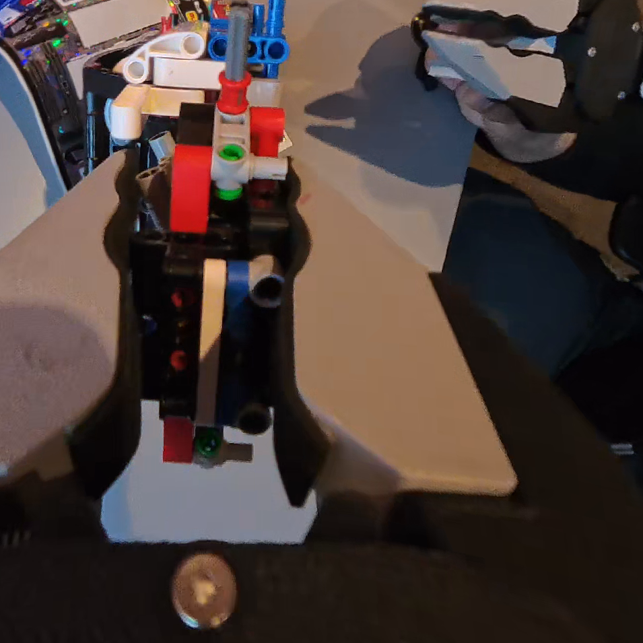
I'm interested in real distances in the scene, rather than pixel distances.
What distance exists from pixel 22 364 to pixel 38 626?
34 mm

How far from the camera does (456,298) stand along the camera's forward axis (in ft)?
0.312

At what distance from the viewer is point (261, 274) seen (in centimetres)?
10.7

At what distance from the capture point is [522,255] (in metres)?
0.581

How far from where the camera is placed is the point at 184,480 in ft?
1.125

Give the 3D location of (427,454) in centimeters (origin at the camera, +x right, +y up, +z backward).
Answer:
(1.2, -1.5, -7.4)

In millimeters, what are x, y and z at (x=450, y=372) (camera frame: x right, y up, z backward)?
(17, -6, -84)

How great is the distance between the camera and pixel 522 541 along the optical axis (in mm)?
68

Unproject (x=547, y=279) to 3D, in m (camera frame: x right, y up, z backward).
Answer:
(0.213, 0.050, -0.589)

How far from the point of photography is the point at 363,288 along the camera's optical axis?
9.3 cm

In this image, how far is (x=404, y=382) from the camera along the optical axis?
0.081 meters

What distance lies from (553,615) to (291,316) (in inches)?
1.77

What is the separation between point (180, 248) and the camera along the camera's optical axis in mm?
106

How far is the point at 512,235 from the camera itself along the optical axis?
58.1cm
